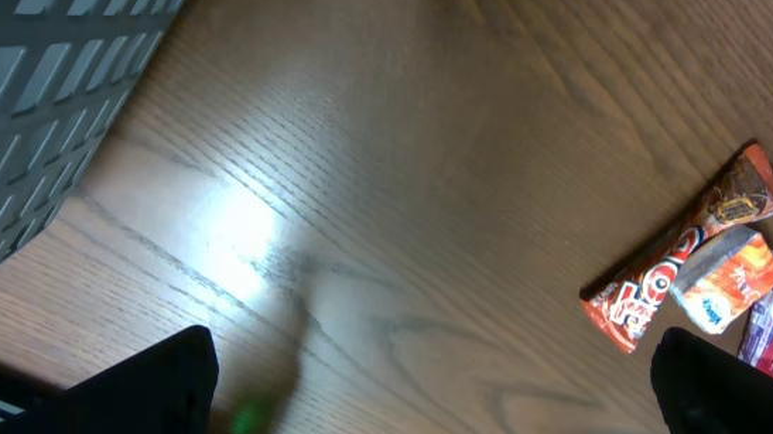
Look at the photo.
Input: What forward advance puts the fingertips level with the packet at pixel (748, 197)?
Output: 8.5 inches
Input: Looking at the image, how far left or right of the fingertips is the packet at pixel (748, 197)?
Output: right: 8.8 inches
